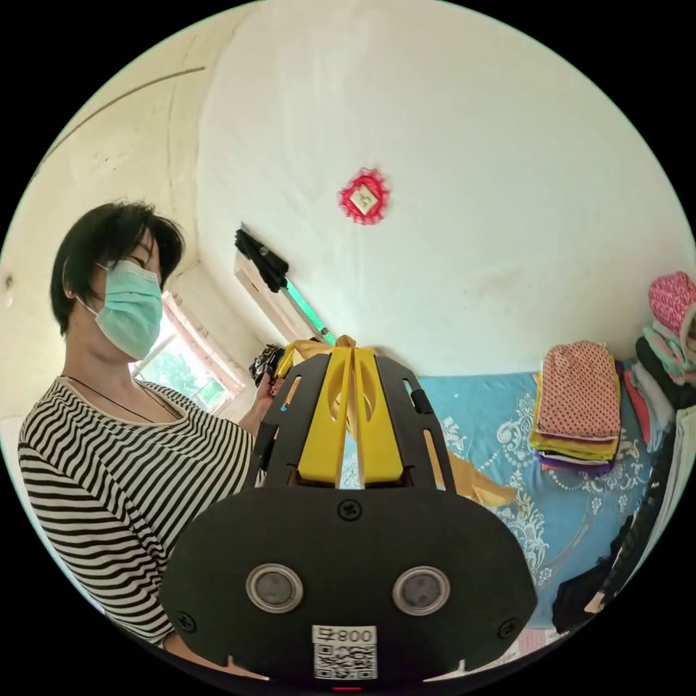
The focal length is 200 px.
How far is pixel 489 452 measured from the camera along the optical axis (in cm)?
72.7

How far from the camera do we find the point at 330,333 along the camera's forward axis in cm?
178.4

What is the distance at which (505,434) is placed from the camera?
2.389 feet

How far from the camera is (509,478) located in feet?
1.879
